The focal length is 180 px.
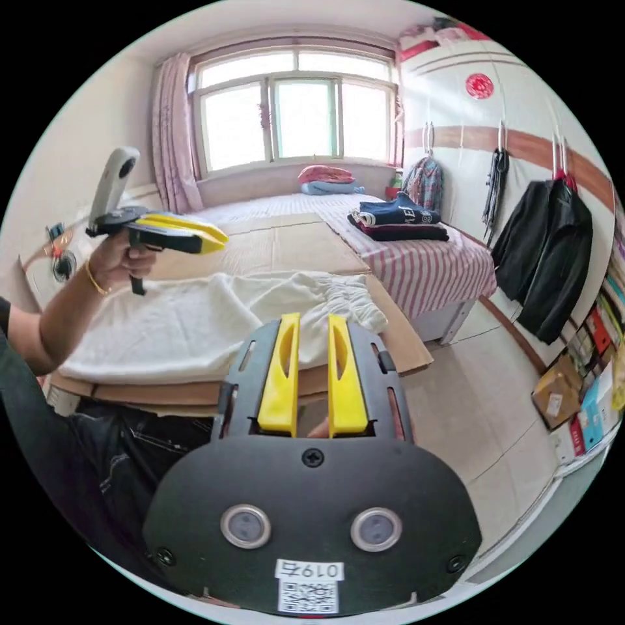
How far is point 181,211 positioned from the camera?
92.02 inches

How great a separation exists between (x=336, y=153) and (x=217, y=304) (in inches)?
148.33

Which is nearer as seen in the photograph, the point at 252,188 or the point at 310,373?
the point at 310,373

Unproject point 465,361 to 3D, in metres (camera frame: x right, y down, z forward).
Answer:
(1.263, 0.382, 1.193)

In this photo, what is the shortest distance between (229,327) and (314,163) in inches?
131.69

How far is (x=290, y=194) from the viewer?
8.234ft

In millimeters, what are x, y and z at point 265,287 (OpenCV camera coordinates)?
(-136, -80, 497)

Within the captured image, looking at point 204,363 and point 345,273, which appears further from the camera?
point 345,273

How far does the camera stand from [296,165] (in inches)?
96.44

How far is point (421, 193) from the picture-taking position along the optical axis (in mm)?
1944

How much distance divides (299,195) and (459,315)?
2527mm

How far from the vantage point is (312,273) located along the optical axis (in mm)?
524

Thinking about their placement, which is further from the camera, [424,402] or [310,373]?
[424,402]

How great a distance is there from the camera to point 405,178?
226.7 centimetres

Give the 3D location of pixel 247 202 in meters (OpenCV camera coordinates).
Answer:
(-1.035, -1.743, 2.370)

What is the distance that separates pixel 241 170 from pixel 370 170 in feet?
7.503

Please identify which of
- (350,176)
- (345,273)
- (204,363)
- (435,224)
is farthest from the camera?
(350,176)

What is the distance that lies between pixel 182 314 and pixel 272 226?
30.98 inches

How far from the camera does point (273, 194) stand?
2.693 meters

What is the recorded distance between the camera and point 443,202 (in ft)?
6.041

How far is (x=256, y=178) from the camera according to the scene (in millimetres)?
2474

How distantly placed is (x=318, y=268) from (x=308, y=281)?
140mm

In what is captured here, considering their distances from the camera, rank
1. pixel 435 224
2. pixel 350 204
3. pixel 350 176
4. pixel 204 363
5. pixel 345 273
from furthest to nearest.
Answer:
pixel 350 176 → pixel 350 204 → pixel 435 224 → pixel 345 273 → pixel 204 363
